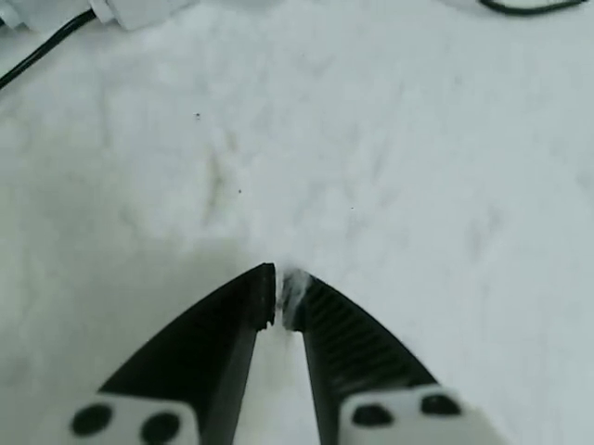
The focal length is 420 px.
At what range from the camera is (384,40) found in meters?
0.212

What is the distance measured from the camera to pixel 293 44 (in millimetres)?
209

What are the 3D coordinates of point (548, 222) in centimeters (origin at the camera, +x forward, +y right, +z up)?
(17.9, 10.8, -0.2)

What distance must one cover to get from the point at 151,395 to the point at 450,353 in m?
0.118

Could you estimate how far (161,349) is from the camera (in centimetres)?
9.5

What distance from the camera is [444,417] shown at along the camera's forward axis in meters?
0.075

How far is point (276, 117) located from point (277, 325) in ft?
0.308

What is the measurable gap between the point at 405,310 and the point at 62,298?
0.132 meters

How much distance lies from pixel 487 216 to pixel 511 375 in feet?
0.208

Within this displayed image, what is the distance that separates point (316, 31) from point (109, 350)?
17.3 cm

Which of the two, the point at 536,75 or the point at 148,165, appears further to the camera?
the point at 536,75

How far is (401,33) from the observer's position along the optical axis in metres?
0.213

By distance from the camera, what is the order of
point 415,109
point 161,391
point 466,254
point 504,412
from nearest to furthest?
point 161,391 < point 504,412 < point 466,254 < point 415,109

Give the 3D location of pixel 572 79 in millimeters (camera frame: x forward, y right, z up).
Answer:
(207, 138, 68)

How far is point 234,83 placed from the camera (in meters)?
0.200

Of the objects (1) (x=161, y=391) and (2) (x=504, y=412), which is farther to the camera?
(2) (x=504, y=412)

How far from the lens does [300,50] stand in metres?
0.208

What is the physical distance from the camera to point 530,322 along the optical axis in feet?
0.538

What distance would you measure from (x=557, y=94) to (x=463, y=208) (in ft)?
0.266

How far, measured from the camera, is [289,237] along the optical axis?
0.569 ft

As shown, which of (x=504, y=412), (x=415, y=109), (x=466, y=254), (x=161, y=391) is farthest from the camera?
(x=415, y=109)

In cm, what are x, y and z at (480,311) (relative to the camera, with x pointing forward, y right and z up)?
(16.5, 7.3, -3.7)

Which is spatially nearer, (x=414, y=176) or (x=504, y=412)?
(x=504, y=412)
